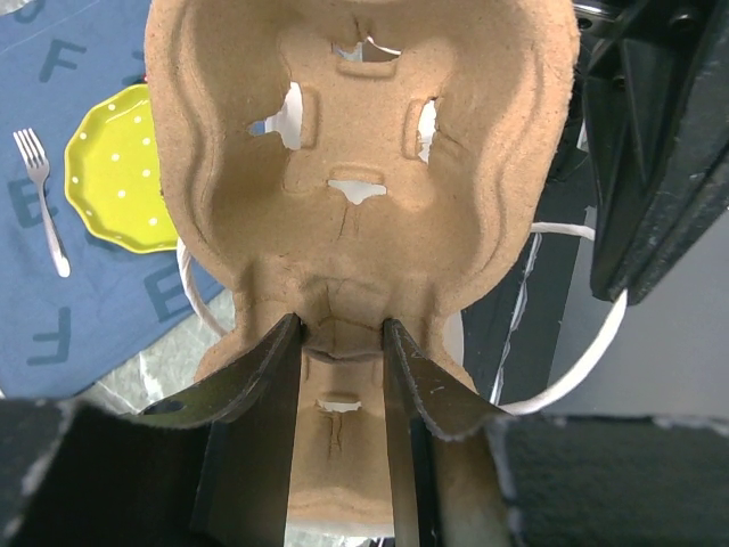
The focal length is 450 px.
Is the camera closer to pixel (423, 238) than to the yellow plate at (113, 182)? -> yes
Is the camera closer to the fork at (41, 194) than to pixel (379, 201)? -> no
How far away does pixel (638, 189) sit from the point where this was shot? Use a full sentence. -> Along the camera's viewing axis, pixel (638, 189) is 13.3 centimetres out.
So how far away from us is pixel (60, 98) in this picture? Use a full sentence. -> The range from the camera to pixel (60, 98) is 49.6 centimetres.
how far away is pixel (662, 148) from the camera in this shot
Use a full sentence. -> Pixel (662, 148) has a depth from the camera of 12.4 centimetres.
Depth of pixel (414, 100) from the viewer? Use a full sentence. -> Pixel (414, 100) lies at roughly 14.3 centimetres from the camera.
